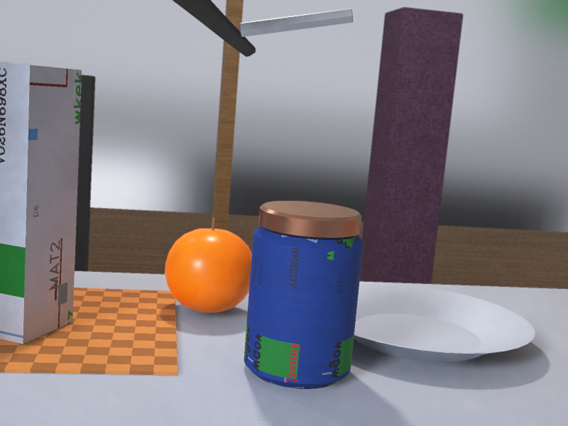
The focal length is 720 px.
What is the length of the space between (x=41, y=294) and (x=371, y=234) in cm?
197.6

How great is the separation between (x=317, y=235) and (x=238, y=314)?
197 mm

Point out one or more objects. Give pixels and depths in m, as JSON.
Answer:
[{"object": "jar", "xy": [303, 293], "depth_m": 0.474}, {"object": "plate", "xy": [434, 324], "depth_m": 0.649}]

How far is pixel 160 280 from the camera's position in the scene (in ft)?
2.408

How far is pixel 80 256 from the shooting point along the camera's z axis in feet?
7.783

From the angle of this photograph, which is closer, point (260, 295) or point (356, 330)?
point (260, 295)

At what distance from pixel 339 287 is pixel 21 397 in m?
0.211

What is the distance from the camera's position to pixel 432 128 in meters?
2.339

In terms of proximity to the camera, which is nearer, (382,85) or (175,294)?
(175,294)

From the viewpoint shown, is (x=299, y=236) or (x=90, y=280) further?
(x=90, y=280)

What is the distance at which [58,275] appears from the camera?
0.552m

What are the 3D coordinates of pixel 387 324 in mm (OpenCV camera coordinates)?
(91, 99, 635)

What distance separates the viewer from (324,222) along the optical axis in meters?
0.470

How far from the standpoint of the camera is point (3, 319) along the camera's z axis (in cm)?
52.5

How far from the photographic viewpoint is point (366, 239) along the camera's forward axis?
2514 millimetres

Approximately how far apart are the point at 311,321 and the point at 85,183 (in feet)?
6.490

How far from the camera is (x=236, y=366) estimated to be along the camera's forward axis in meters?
0.521

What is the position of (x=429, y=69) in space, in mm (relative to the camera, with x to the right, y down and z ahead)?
(466, -460, 2304)
